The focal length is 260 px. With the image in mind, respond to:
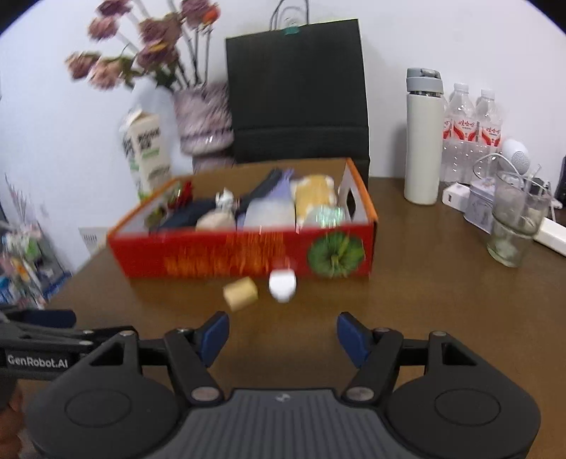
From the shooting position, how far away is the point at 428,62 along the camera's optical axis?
0.364 meters

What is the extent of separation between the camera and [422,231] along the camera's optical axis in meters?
0.343

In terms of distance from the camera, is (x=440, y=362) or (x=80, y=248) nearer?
(x=440, y=362)

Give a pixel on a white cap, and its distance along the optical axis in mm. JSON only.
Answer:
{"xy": [282, 283], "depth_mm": 268}

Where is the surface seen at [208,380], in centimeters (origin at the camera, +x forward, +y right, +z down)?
(6.2, -2.0, 3.3)

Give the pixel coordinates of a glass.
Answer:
[513, 226]

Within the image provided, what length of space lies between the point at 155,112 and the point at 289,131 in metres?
0.426

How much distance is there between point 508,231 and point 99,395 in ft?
1.252

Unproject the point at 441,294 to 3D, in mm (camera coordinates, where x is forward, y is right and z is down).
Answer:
(242, 166, 43)

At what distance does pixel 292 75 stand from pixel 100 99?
66.3 centimetres

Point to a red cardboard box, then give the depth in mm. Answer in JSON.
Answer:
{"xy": [248, 254], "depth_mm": 270}

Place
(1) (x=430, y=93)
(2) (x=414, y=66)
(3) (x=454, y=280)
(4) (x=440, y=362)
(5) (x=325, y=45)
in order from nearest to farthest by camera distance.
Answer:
(4) (x=440, y=362) < (3) (x=454, y=280) < (1) (x=430, y=93) < (5) (x=325, y=45) < (2) (x=414, y=66)

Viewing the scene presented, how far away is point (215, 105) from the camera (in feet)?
1.466

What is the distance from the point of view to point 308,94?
0.391m

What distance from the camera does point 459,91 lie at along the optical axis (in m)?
0.358

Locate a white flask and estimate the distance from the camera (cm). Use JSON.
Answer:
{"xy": [423, 138], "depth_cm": 34.6}

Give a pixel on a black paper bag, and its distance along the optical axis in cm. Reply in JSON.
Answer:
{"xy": [297, 92], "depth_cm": 39.3}

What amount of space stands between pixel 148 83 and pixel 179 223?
49.8cm

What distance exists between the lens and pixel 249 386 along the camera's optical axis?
18.9 centimetres

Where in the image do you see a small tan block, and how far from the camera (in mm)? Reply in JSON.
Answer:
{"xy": [241, 293], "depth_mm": 265}

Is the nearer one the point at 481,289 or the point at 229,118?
the point at 481,289

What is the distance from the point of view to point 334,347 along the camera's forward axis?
212 mm

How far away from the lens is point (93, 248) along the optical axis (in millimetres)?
1024
